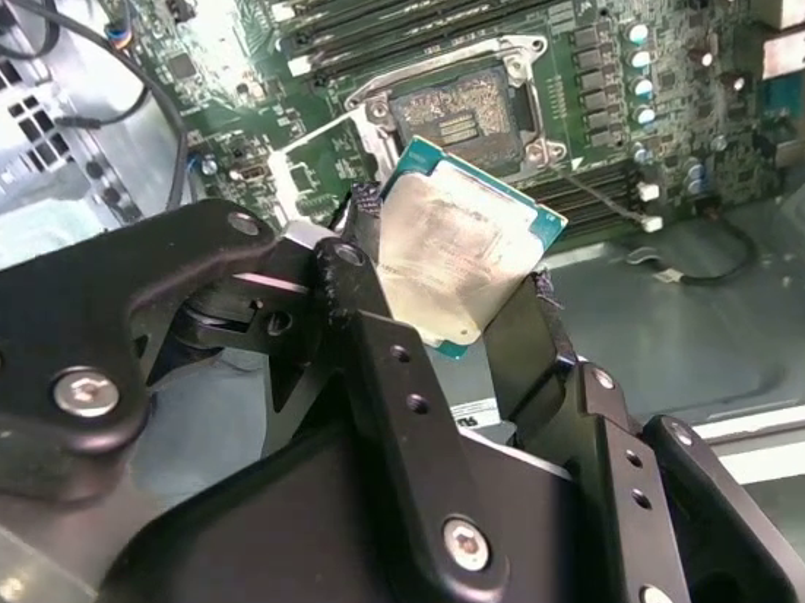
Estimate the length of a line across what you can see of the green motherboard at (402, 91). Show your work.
Actual size ~ 30.7 cm
Endpoints: (171, 91), (799, 91)
Size in pixels = 799 - 171 = 628 px
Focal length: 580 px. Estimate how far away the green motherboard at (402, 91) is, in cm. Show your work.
Depth = focal length * actual size / size in pixels = 580 * 30.7 / 628 = 28.4 cm
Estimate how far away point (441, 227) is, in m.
0.142
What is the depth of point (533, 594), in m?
0.068
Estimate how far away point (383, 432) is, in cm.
7.2
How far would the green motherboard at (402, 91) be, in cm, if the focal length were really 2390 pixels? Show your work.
Depth = focal length * actual size / size in pixels = 2390 * 30.7 / 628 = 116.8 cm
